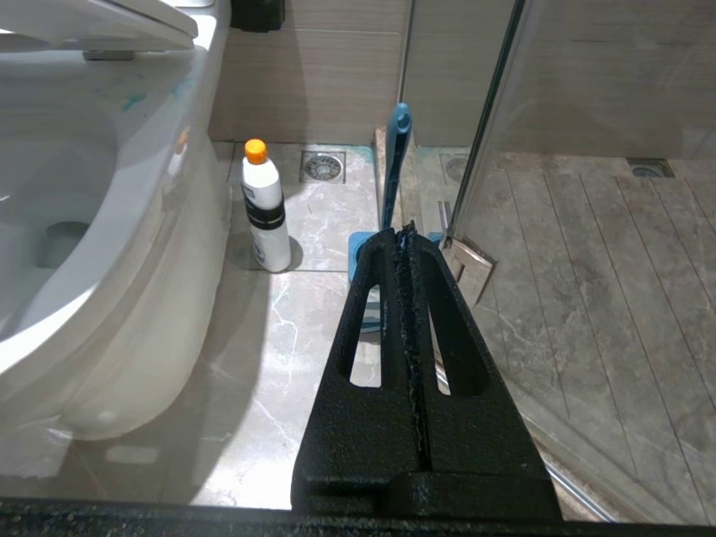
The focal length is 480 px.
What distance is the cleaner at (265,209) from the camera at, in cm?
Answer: 76.6
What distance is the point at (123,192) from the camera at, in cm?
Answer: 46.0
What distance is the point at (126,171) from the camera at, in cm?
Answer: 47.9
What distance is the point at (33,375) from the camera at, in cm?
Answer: 37.3
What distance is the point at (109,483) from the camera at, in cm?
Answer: 67.0
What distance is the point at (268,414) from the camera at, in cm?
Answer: 73.6
